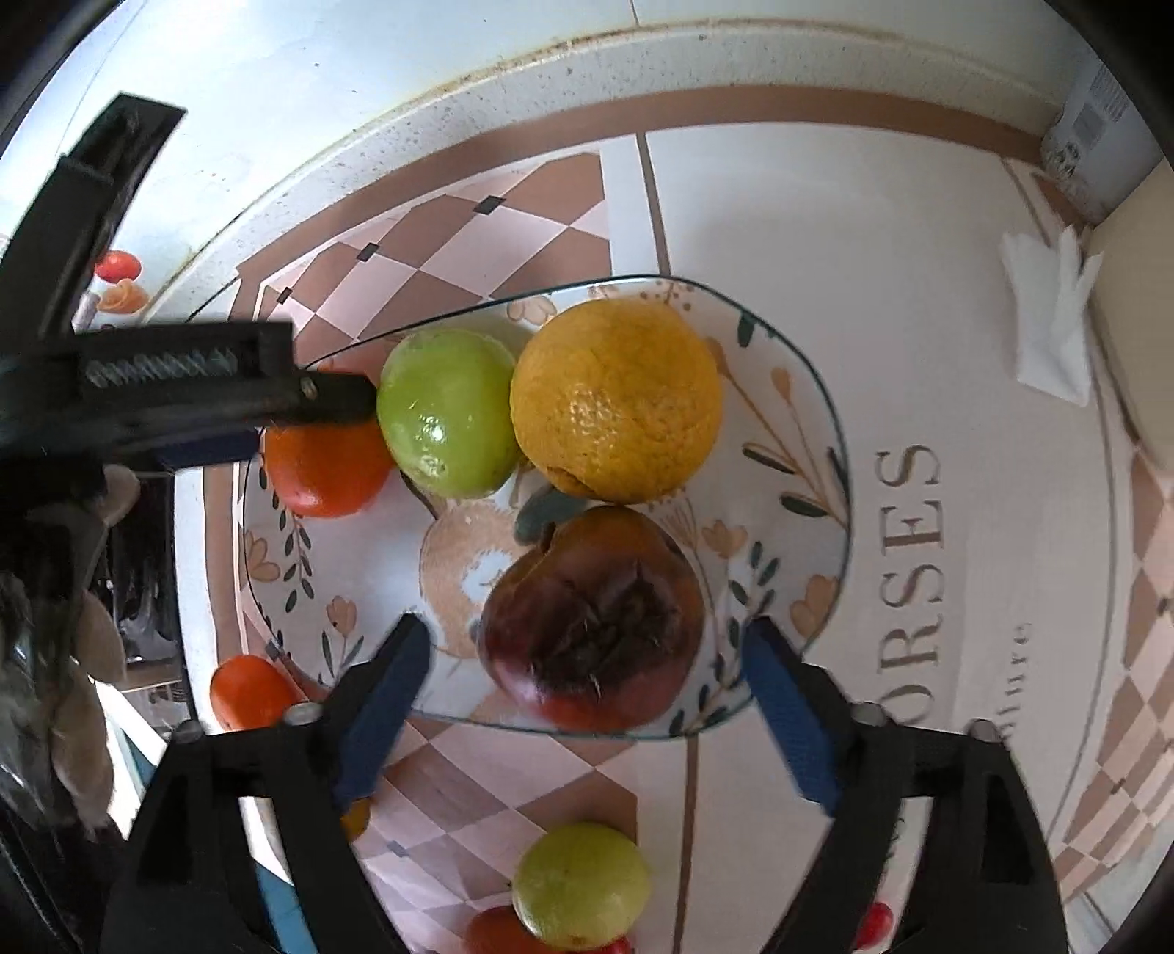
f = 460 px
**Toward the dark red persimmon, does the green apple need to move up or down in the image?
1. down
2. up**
1.

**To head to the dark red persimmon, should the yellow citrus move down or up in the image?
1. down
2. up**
1.

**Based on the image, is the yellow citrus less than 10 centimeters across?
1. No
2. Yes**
2.

